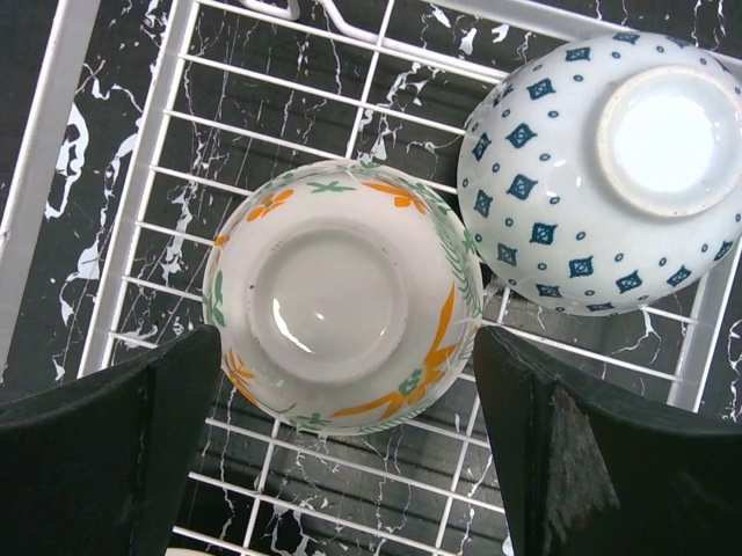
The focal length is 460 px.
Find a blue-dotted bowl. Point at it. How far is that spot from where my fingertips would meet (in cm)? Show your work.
Where the fingertips would meet: at (347, 333), depth ~ 14.9 cm
Blue-dotted bowl: at (601, 155), depth ~ 14.3 cm
Forward = object depth - fingertip depth = 14.3 - 14.9 = -0.6 cm
Right of the fingertips ~ 8.0 cm
Down from the fingertips ~ -5.7 cm
Straight-line distance = sqrt(forward**2 + right**2 + down**2) = sqrt((-0.6)**2 + 8.0**2 + (-5.7)**2) = 9.8 cm
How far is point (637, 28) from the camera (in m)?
0.24
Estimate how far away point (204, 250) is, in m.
0.25
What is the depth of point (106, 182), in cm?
25.3
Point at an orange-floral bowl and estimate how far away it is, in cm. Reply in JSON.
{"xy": [343, 294], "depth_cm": 15.0}
